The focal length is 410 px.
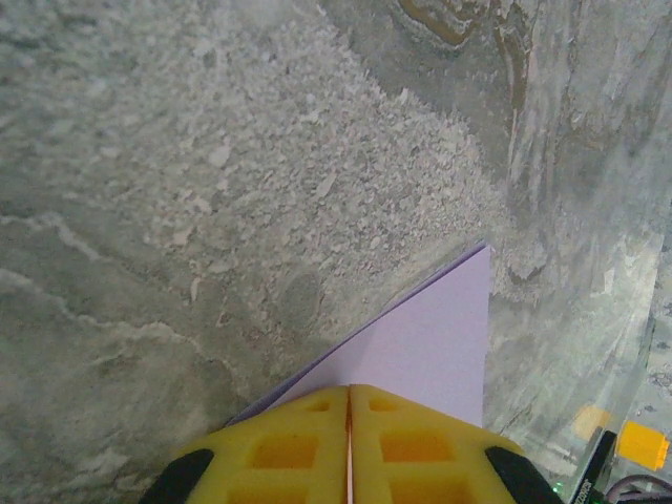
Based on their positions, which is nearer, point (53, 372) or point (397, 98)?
point (53, 372)

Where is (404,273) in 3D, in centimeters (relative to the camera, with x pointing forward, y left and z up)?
(10.5, -1.6, -0.5)

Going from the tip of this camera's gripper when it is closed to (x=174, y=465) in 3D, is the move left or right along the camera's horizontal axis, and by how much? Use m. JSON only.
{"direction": "left", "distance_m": 0.026}

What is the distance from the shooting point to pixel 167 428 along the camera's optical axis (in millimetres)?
66

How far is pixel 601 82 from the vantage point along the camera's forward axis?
189 millimetres

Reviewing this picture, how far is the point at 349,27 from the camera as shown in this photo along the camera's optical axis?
0.250 feet

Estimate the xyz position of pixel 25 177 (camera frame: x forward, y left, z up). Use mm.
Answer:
(47, 36, 9)

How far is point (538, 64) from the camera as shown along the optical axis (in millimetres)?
137

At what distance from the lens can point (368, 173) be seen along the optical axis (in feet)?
0.288

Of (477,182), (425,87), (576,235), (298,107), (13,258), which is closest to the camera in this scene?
(13,258)

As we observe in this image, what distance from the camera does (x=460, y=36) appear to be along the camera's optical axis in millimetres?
102

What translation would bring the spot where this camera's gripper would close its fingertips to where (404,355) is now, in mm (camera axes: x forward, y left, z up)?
(19, -16, 7)

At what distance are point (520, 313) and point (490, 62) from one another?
102 mm

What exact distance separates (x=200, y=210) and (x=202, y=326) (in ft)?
0.062

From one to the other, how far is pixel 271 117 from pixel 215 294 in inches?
1.21

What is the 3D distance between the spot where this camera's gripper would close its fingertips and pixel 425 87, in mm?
76

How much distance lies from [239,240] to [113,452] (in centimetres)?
3.7

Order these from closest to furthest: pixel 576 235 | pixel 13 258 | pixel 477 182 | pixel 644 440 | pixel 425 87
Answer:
pixel 13 258 → pixel 425 87 → pixel 477 182 → pixel 576 235 → pixel 644 440

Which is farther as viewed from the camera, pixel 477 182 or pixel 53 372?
pixel 477 182

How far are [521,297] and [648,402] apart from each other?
621 mm

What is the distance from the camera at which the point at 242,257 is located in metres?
0.070

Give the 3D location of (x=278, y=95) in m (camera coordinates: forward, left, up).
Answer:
(0.068, 0.010, 0.026)

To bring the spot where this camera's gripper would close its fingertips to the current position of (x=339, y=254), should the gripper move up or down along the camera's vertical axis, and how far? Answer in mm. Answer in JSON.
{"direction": "up", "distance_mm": 35}

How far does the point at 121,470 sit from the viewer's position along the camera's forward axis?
0.202 ft

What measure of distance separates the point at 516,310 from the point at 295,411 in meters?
0.120

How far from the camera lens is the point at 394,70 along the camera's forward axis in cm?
8.7
